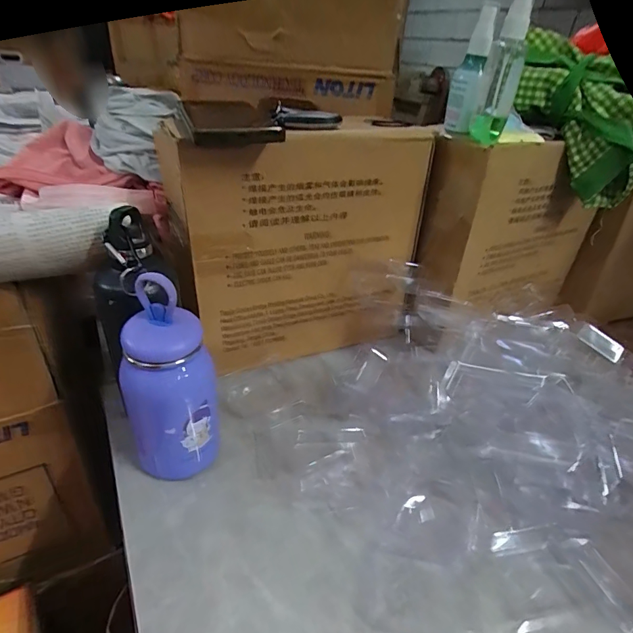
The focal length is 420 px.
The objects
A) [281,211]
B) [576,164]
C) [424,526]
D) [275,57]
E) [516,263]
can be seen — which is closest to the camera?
[424,526]

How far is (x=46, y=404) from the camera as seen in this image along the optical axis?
0.476m

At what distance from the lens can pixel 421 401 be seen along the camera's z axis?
45.4cm

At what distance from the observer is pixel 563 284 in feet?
2.227

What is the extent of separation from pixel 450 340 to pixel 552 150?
250 millimetres

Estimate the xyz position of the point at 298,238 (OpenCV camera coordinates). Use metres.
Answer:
(-0.019, -0.086, 0.466)

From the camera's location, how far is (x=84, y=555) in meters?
0.624

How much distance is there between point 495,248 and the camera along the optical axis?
20.71 inches

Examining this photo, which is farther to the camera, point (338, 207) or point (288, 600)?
point (338, 207)

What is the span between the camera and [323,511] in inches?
14.35

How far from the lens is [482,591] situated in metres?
0.315

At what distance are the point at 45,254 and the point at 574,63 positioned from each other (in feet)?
1.954

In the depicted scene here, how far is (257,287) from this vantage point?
0.477 meters

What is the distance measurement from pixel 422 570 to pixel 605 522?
16.7 centimetres

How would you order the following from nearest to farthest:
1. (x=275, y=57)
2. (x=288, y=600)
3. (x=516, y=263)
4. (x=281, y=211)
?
1. (x=288, y=600)
2. (x=281, y=211)
3. (x=516, y=263)
4. (x=275, y=57)

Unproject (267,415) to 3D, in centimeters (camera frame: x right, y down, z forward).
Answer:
(-5.3, 10.7, 45.4)

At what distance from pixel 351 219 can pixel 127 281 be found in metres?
0.251

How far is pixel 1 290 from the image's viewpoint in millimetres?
397

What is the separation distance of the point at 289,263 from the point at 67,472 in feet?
1.276

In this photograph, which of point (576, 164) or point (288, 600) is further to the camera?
point (576, 164)

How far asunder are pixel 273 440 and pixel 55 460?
0.966 ft

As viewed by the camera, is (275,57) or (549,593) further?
(275,57)

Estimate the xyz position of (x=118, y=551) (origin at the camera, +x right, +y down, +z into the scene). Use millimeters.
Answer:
(-301, 359, 641)
